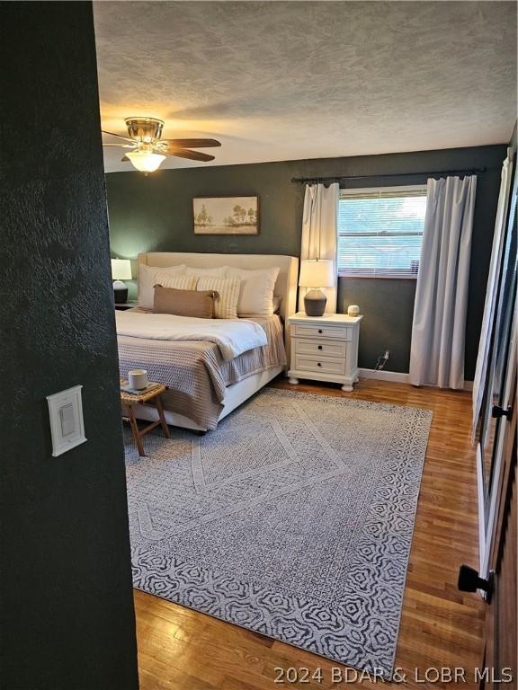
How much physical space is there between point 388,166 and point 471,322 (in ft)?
5.68

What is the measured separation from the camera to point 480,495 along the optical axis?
2.42m

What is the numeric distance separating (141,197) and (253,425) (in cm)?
358

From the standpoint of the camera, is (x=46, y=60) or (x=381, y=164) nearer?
(x=46, y=60)

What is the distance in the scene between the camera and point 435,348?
14.1 feet

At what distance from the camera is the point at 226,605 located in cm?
176

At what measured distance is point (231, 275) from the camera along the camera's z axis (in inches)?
183

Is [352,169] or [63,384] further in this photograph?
[352,169]

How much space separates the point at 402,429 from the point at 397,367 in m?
1.29

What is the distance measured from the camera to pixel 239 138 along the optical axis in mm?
3559

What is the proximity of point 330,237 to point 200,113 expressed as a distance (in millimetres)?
2076

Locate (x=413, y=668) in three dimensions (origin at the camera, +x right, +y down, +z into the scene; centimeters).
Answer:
(54, 114, 150)

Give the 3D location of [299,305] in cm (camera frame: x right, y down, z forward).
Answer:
(45, -44, 482)

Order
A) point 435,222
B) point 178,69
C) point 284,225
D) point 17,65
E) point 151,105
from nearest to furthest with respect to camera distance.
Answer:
point 17,65 < point 178,69 < point 151,105 < point 435,222 < point 284,225

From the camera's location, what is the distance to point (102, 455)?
3.28ft

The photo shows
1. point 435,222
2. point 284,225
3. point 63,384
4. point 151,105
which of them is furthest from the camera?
point 284,225

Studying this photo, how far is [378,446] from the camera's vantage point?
3.15 metres

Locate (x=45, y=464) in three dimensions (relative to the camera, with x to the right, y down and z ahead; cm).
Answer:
(-42, 24, 85)

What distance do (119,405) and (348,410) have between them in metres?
3.04

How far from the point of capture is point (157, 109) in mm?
2748

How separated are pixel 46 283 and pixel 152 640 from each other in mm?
1464

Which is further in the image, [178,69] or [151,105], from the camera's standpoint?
[151,105]

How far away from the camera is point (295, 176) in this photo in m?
4.62
